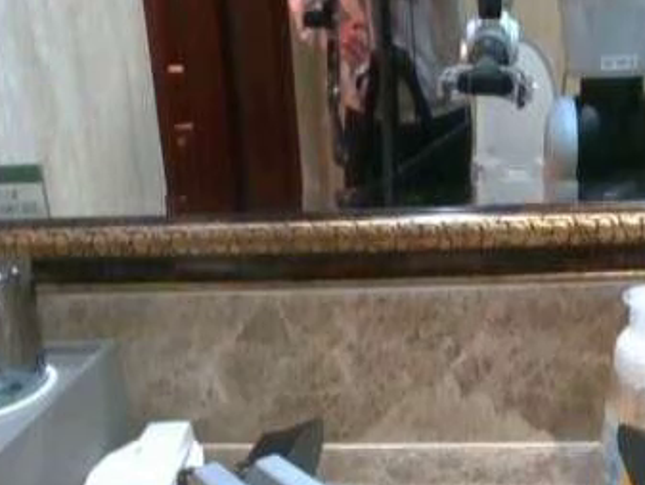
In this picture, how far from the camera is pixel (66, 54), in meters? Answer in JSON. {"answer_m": 0.766}
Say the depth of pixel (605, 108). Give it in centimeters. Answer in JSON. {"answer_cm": 81.4}
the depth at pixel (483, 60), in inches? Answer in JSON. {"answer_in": 28.0}
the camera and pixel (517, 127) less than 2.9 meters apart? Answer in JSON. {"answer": true}
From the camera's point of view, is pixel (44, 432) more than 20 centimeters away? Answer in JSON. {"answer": true}
